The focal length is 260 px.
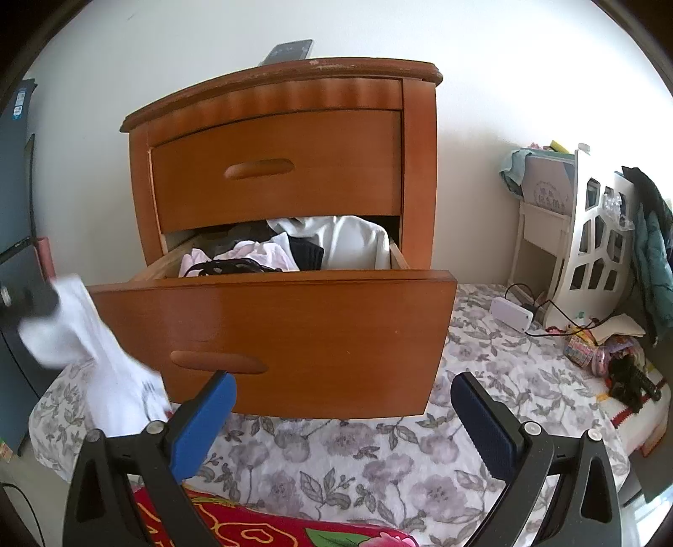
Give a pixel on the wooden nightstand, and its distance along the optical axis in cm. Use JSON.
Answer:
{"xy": [277, 139], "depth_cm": 28.6}

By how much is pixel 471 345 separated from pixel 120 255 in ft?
3.983

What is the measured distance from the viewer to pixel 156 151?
0.277 metres

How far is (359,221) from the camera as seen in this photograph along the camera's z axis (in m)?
0.330

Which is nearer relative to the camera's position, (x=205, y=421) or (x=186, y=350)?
(x=205, y=421)

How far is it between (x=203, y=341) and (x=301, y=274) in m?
0.103

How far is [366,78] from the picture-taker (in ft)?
0.784

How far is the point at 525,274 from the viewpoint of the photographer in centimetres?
71.4

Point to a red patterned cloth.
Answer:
(260, 530)

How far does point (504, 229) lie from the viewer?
67.3cm

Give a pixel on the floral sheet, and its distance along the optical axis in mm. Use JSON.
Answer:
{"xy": [319, 459], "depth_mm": 299}

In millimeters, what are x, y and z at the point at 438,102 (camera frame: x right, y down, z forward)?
(268, -531, 523)

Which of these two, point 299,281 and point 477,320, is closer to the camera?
point 299,281

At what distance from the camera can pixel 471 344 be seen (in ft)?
1.612

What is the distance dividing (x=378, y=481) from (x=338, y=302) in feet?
0.830

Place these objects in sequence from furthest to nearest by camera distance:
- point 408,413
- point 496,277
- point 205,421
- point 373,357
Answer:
1. point 496,277
2. point 408,413
3. point 373,357
4. point 205,421

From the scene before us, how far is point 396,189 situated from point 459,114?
496 mm

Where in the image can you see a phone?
[290, 51]

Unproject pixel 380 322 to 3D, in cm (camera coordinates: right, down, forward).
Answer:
(2.8, 1.8, 17.7)

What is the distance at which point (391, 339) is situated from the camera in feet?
0.603

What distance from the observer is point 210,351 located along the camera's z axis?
7.68 inches
